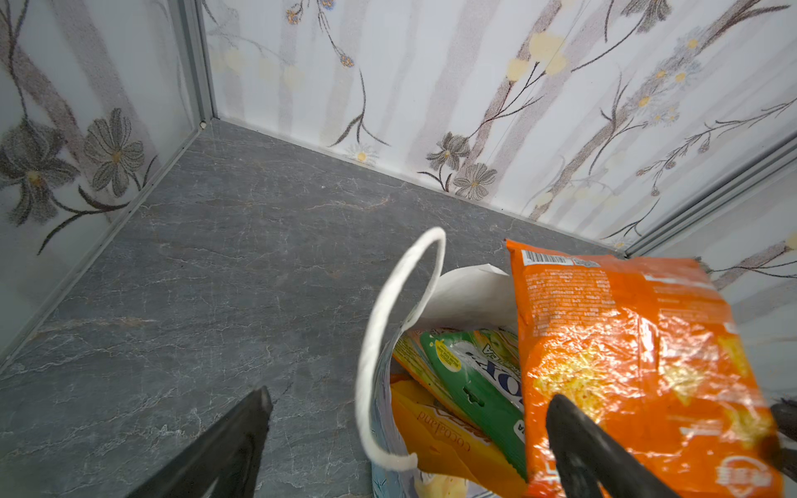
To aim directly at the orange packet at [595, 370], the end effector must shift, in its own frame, down.
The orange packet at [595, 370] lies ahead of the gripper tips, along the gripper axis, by 49 millimetres.
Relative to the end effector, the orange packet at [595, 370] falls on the right.
